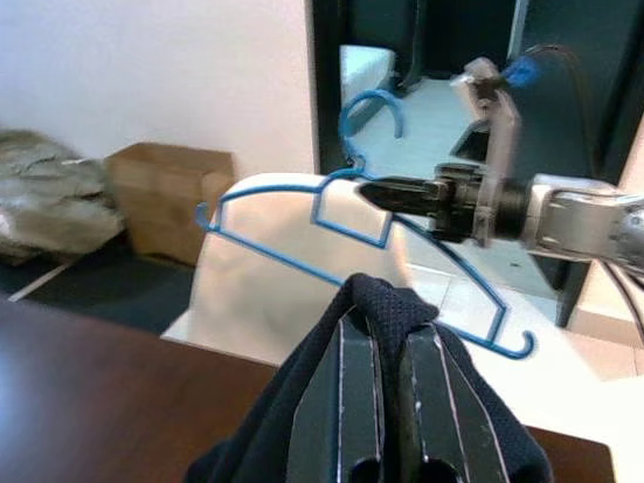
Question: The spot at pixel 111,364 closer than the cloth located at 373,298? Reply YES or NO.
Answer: NO

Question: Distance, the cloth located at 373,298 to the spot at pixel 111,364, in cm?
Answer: Straight line: 45.9 cm.

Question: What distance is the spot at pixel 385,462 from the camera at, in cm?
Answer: That's 7.3 cm.

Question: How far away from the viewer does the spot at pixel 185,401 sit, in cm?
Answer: About 43.4 cm from the camera.

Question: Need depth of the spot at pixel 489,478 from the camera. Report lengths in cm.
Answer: Around 6.2 cm.

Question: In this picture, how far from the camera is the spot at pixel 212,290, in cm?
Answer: 69.1 cm or so.

